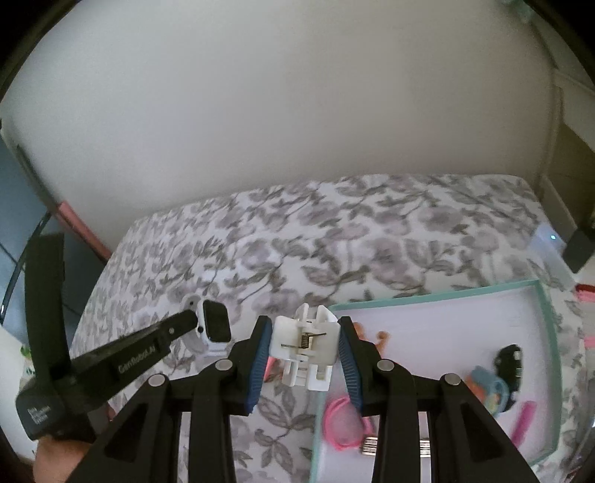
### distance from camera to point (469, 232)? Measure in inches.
Its depth is about 11 inches.

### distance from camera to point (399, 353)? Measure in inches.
Its depth is about 9 inches.

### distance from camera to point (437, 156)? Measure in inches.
Its depth is about 15 inches.

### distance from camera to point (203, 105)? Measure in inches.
Its depth is about 16 inches.

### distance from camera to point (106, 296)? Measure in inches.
Its depth is about 20 inches.

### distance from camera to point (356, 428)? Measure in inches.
Its depth is about 8 inches.

